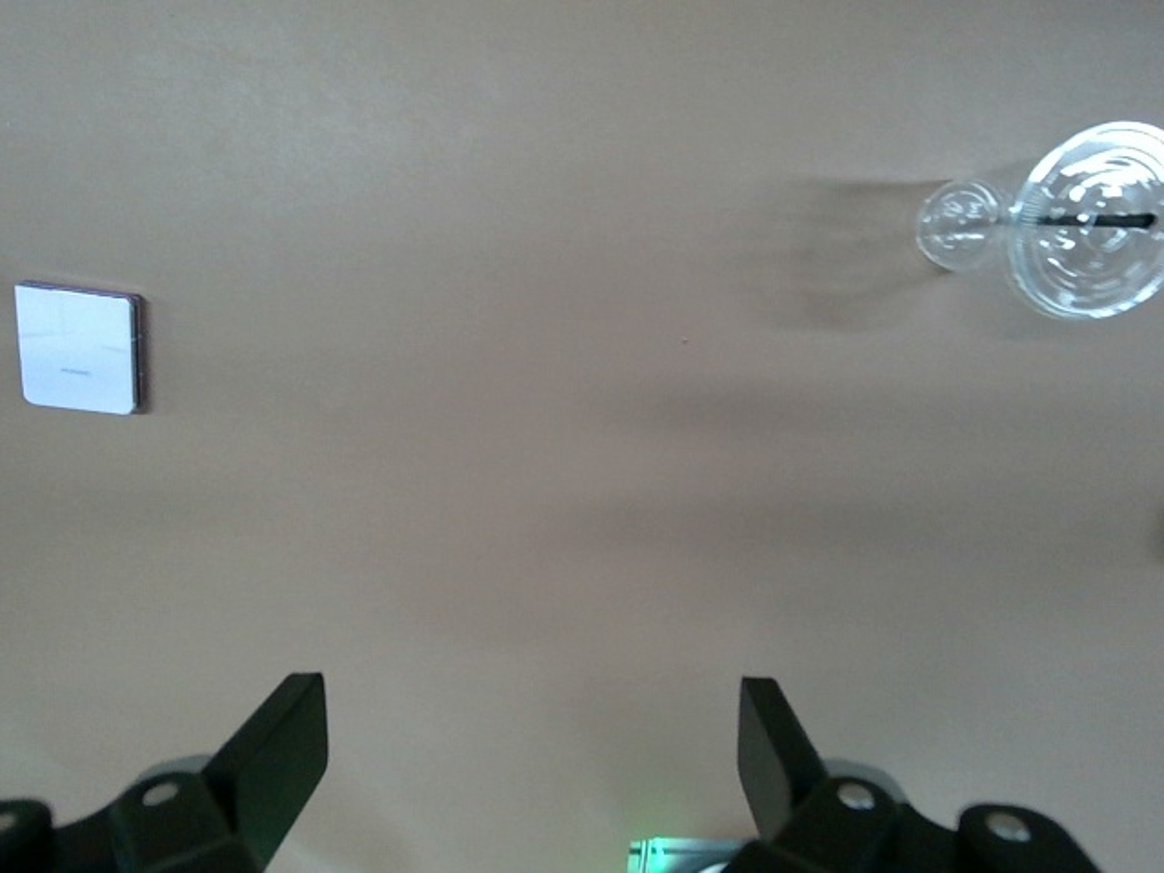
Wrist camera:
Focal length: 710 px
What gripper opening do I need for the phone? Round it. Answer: 0.08m
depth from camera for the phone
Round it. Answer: 0.49m
